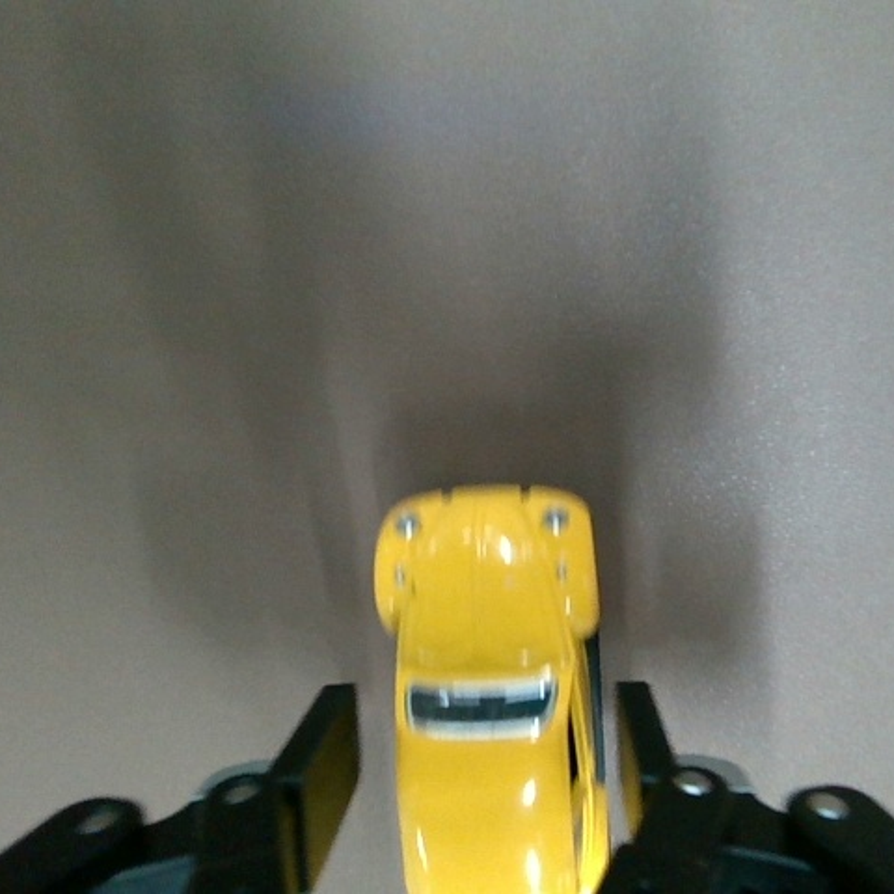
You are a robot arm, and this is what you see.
The yellow beetle car @ 483,568 sits 4.6 cm from the gripper's fingertips.
